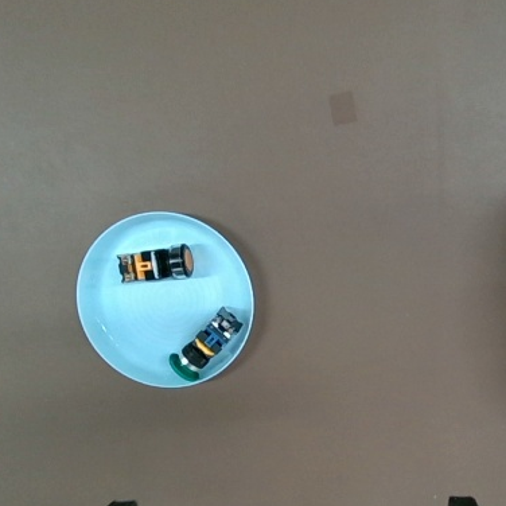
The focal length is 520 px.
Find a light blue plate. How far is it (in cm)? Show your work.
Position in the image: (135, 324)
Edge pixels: (77, 300), (253, 300)
Size in pixels = 253 - 77 = 176 px
True size: about 18.5 cm
Distance from the camera = focal length * true size / size in pixels = 520 * 18.5 / 176 = 54.7 cm
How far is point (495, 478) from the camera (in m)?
0.585
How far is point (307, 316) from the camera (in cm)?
55.6
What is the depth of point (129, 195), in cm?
53.6
